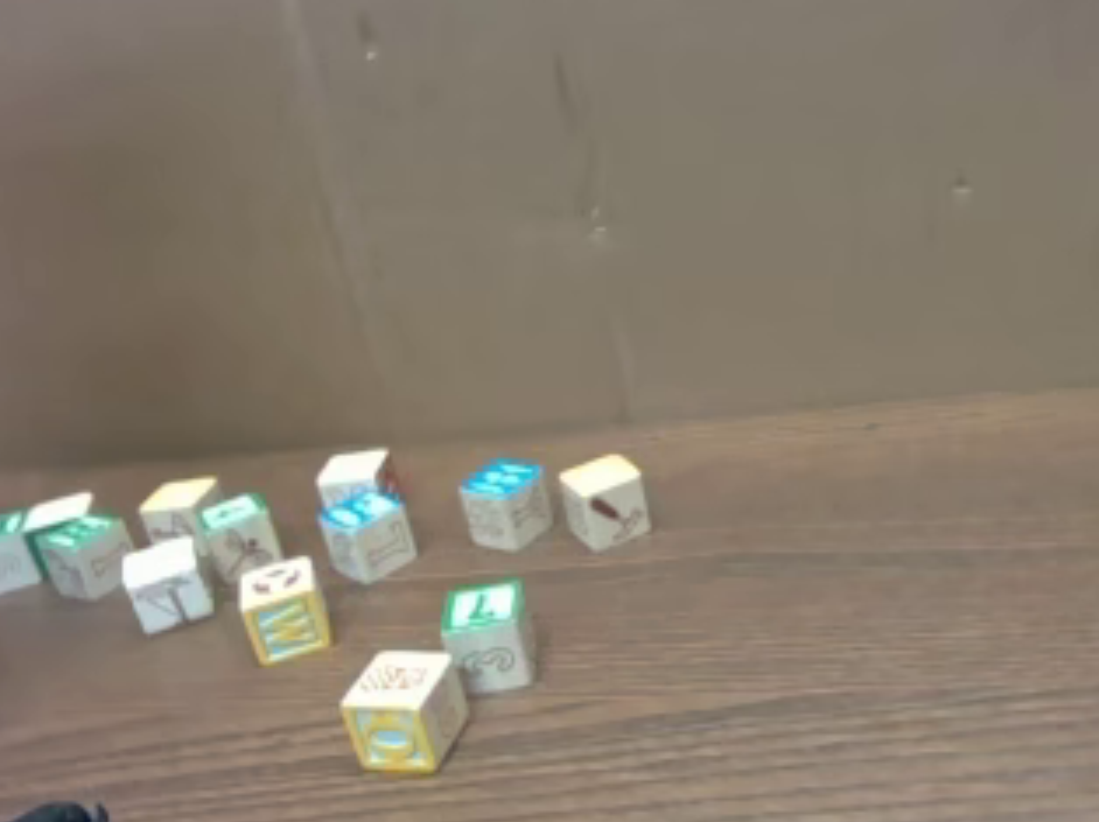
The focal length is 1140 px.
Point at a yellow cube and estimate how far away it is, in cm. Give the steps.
Pixel: (281, 599)
Edge pixels: (270, 564), (296, 651)
Size in pixels = √((296 − 270)² + (651 − 564)²) = 91 px
Physical size ≈ 3.9 cm
Depth = focal length × physical size / size in pixels = 1140 × 3.9 / 91 = 48.9 cm
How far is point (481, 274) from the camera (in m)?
0.634
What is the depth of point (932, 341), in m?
0.614
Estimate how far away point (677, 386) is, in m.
0.647
